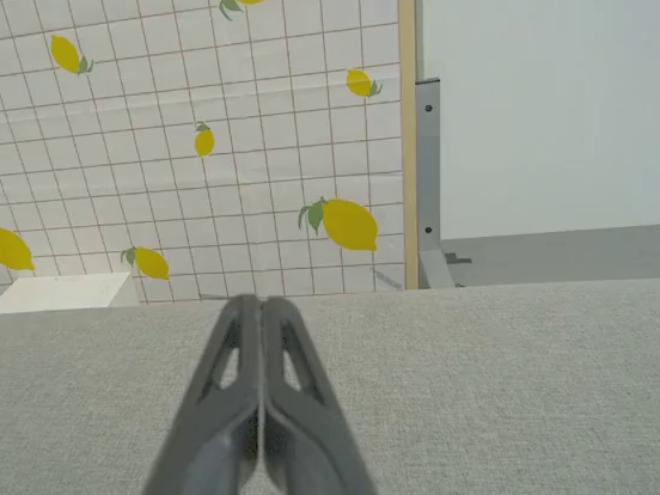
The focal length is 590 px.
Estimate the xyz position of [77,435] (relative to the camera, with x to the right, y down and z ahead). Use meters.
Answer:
(-0.134, 0.101, 0.296)

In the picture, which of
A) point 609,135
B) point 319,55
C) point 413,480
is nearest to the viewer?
point 413,480

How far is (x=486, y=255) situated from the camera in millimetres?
1148

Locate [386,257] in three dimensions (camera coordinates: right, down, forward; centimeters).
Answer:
(8.6, 1.7, 94.5)

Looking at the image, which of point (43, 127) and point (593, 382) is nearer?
point (593, 382)

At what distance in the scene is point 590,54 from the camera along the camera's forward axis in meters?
0.985

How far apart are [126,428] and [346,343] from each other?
14.1 centimetres

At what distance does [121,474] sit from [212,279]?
71.8 cm

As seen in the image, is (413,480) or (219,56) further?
(219,56)

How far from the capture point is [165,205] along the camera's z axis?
0.921m

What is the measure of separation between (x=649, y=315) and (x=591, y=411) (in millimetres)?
114

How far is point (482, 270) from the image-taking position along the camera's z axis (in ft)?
3.749

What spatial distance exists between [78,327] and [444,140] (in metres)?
0.784

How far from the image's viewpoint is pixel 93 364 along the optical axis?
36.0cm

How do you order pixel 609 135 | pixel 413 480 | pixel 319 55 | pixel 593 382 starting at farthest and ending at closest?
pixel 609 135
pixel 319 55
pixel 593 382
pixel 413 480

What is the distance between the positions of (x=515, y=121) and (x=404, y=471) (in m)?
0.871

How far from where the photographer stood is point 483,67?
3.274 feet

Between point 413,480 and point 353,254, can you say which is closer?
point 413,480

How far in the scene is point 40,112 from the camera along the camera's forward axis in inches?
33.75

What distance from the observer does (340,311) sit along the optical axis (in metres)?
0.411

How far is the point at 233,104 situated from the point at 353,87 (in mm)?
171

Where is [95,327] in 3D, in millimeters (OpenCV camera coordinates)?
(-168, 58, 404)

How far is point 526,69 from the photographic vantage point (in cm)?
99.6
